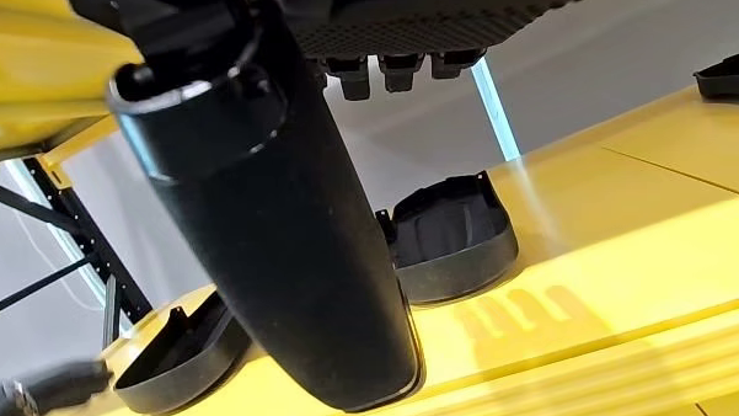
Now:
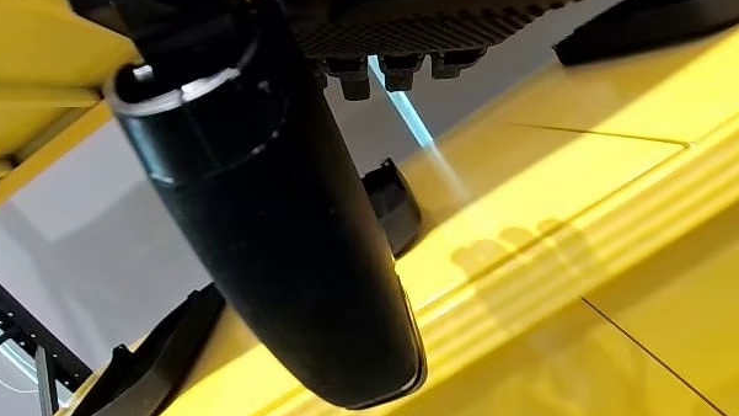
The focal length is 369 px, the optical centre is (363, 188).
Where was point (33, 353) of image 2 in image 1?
[106, 280]
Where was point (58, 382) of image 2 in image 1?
[122, 311]
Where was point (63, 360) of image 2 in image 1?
[129, 291]
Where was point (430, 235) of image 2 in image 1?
[515, 276]
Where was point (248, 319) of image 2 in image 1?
on the gripper
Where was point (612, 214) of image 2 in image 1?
out of view
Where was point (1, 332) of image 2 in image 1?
[83, 256]
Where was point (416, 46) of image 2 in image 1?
on the gripper
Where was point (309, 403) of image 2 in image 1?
out of view
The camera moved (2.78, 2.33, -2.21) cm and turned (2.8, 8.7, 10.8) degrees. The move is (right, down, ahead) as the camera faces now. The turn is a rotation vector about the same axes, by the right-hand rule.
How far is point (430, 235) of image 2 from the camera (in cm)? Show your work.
Same point in image 1: (515, 276)
Lens distortion: small
Corrected for the turn = (515, 276) rotated by (-2.8, -8.7, -10.8) degrees = (469, 266)
Disparity in x = 469 - 430 = 39 px
Pixels from centre = 469 - 363 = 106 px
Depth = (focal length × move right - pixels from centre × move ahead) / disparity = (369 × 2.78 - 106 × (-2.21)) / 39 = (1025.82 - (-234.26)) / 39 = 1260.08 / 39 = 32.3 cm
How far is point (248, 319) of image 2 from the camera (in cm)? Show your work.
Same point in image 1: it moves with the camera, so can't triangulate
Depth ≈ 6.7 cm
